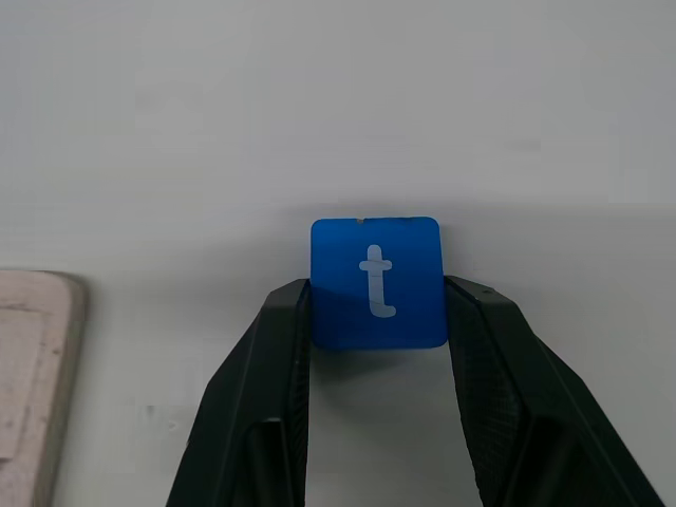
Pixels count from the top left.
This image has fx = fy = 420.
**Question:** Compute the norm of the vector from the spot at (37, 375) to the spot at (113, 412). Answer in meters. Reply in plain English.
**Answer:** Measured in 3D, the distance from the spot at (37, 375) to the spot at (113, 412) is 0.021 meters.

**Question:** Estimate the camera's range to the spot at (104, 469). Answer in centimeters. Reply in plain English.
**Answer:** Relative to the camera, the spot at (104, 469) sits at a depth of 10.1 centimeters.

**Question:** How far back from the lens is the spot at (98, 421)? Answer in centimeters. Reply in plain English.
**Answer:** The z-distance from the camera to the spot at (98, 421) is 10.4 centimeters.

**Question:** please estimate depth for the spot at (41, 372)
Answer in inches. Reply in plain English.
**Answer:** The depth of the spot at (41, 372) is 4.1 inches.

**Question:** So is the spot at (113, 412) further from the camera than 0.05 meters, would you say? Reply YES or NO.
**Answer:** YES

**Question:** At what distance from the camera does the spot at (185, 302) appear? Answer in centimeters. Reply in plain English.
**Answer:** The camera sees the spot at (185, 302) at a depth of 11.1 centimeters.

